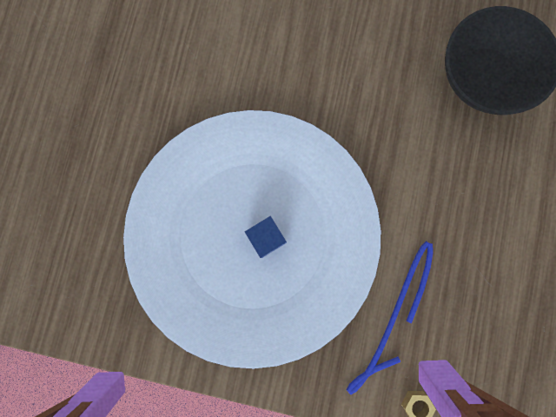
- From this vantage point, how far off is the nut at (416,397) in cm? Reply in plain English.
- 37.7 cm.
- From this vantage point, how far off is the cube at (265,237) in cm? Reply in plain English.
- 37.9 cm.
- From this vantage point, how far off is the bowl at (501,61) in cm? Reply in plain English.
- 42.7 cm.
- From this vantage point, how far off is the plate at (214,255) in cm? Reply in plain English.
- 40.9 cm.
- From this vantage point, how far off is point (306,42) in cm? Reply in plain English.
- 43.9 cm.
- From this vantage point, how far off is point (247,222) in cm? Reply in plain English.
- 41.2 cm.
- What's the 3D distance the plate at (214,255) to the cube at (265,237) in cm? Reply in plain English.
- Around 6.6 cm, point to point.
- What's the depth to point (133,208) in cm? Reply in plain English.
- That's 40.5 cm.
